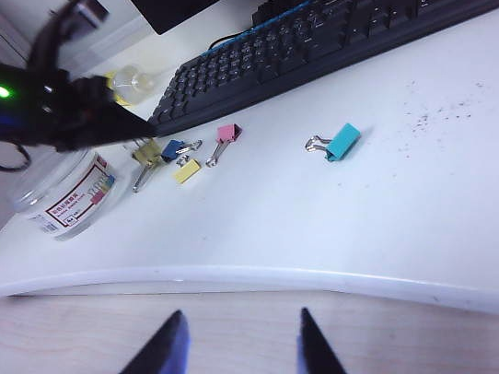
**Question:** When the jar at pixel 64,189 and the yellow clip at pixel 191,167 are slid together sideways, which edge of the jar makes contact, right or left?
A) right
B) left
**Answer:** A) right

**Question:** Cutting a taut straight cable from the camera to each object, which object, the jar or the blue clip at pixel 337,147, gets the longer cable?
A) the jar
B) the blue clip
**Answer:** A) the jar

**Question:** Counting pixel columns from the left edge, does the blue clip at pixel 337,147 sit in a lower-numbered column than the jar?
A) no
B) yes
**Answer:** A) no

**Question:** In a mirrored copy of this image, which would be further left, the yellow clip at pixel 191,167 or the blue clip at pixel 337,147?
A) the yellow clip
B) the blue clip
**Answer:** B) the blue clip

